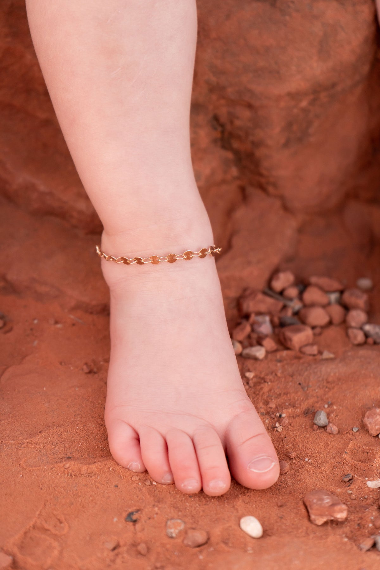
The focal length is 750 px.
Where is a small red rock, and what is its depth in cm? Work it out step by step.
Location: (325, 507)
Endpoints: (303, 498), (346, 515)
Apparent span = sqrt((346 - 303)^2 + (515 - 498)^2) = 46 px
True span: about 1.4 cm
Distance from the camera = focal length * true span / apparent span = 750 * 1.4 / 46 = 22.8 cm
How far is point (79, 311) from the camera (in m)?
0.320
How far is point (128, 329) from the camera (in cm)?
27.9
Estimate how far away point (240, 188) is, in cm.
35.5
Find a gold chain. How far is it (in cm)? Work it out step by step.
Location: (162, 258)
Endpoints: (99, 256), (219, 252)
Apparent span = sqrt((219 - 99)^2 + (256 - 252)^2) = 120 px
True span: about 4.4 cm
Distance from the camera = focal length * true span / apparent span = 750 * 4.4 / 120 = 27.5 cm
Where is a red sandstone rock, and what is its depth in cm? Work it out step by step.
Location: (258, 303)
Endpoints: (238, 301), (282, 305)
Apparent span = sqrt((282 - 238)^2 + (305 - 301)^2) = 44 px
True span: about 1.9 cm
Distance from the camera = focal length * true span / apparent span = 750 * 1.9 / 44 = 32.4 cm
